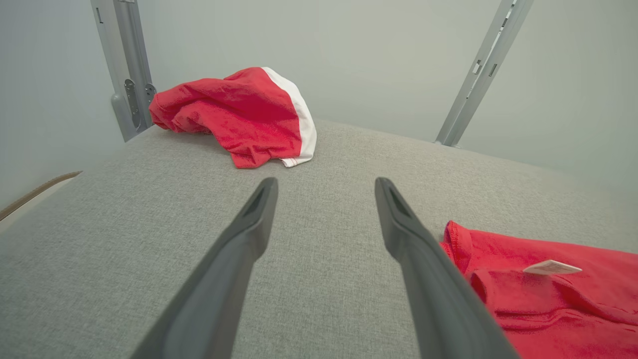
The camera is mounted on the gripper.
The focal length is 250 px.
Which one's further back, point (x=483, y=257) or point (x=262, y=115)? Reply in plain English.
Looks like point (x=262, y=115).

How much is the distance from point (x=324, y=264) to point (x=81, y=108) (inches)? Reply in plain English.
Around 28.4 inches, point to point.

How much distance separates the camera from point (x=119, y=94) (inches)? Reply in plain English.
Approximately 26.7 inches.

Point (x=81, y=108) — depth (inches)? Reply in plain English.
22.5 inches or so.

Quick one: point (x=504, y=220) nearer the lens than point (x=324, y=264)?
no

